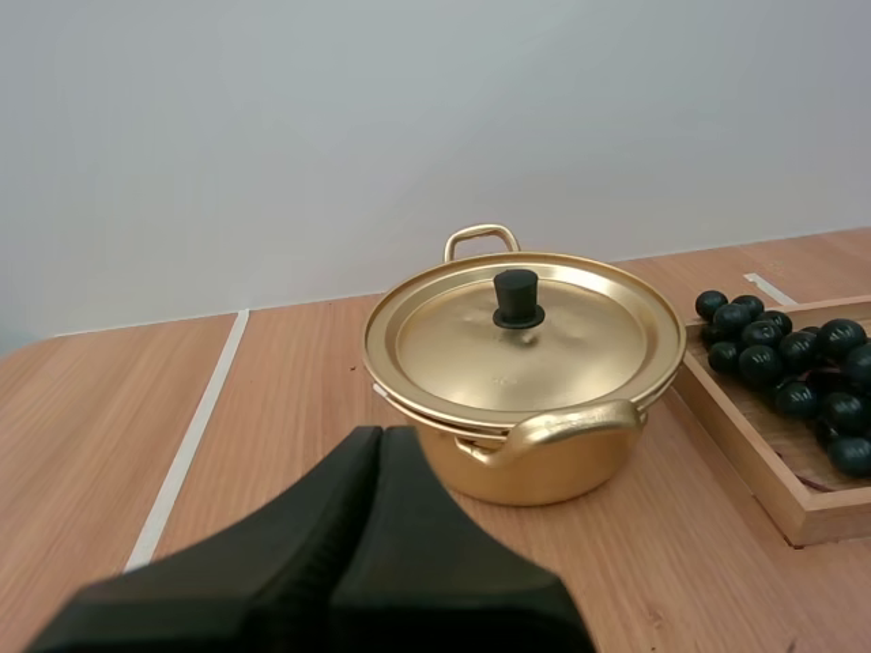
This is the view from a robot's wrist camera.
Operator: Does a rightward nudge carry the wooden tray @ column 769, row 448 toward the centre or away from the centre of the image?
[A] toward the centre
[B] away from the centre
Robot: B
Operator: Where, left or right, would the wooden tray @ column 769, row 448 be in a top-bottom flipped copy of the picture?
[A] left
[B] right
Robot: B
